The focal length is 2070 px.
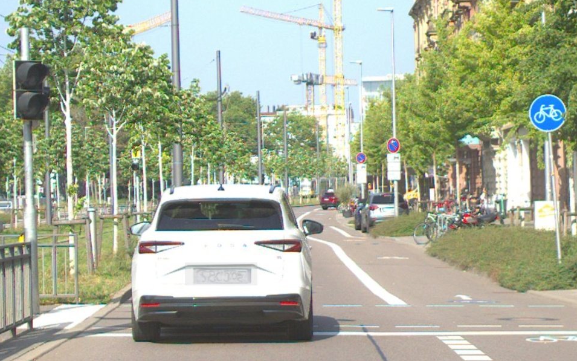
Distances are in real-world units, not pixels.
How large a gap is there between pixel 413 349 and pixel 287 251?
1.51m

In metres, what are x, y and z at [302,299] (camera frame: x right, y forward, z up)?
(0.13, 19.50, -1.12)

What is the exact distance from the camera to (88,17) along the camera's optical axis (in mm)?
35339

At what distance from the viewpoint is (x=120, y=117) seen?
45.5 metres

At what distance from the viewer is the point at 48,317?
915 inches

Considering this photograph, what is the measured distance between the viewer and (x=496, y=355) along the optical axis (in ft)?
60.7

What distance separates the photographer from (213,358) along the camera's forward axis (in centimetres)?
1837

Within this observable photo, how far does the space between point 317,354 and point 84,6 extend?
17.4 m

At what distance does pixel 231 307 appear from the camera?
19.6m

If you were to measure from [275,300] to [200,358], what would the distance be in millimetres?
1358

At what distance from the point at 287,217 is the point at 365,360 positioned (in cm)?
210

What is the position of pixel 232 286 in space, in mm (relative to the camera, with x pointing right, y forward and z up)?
(-523, 19516, -990)

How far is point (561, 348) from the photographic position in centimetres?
1931

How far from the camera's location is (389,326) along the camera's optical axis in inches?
906

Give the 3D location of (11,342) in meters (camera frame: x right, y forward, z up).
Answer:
(-2.67, 19.89, -1.55)

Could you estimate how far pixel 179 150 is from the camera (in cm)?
6541
